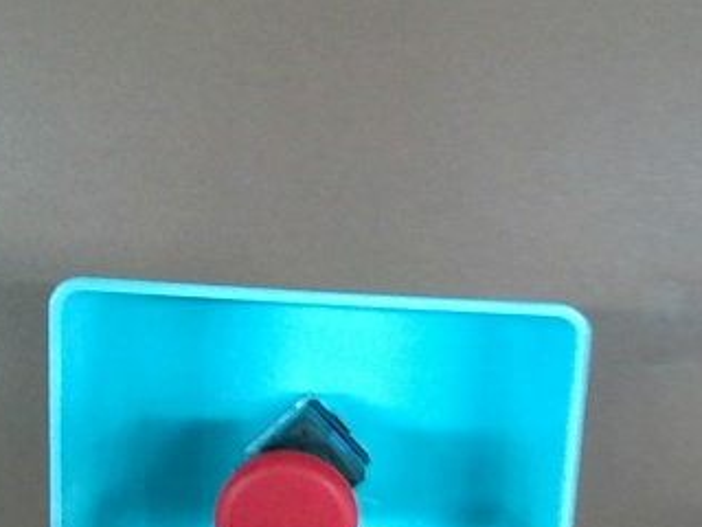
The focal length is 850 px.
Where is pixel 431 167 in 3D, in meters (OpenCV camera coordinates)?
(0.027, -0.032, 0.296)

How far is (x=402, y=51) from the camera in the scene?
0.29m

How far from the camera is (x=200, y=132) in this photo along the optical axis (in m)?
0.30

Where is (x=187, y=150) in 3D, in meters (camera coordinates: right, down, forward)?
(-0.056, -0.038, 0.296)

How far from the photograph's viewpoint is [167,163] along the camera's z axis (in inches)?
11.65

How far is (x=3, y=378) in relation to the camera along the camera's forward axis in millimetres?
298

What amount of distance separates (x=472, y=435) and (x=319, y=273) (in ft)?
0.26

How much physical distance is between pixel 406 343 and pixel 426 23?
0.357ft

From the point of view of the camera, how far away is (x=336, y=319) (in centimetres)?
30.1

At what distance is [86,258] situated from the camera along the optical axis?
297 mm

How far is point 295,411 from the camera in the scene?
0.937 ft

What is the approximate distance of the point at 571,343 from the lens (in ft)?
0.74

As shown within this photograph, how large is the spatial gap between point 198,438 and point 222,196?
86 mm

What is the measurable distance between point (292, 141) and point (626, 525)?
0.18 m

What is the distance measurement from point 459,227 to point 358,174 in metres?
0.04

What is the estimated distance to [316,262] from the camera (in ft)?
0.97

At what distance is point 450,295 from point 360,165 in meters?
0.05

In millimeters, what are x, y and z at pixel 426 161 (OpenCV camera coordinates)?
(26, -34, 296)
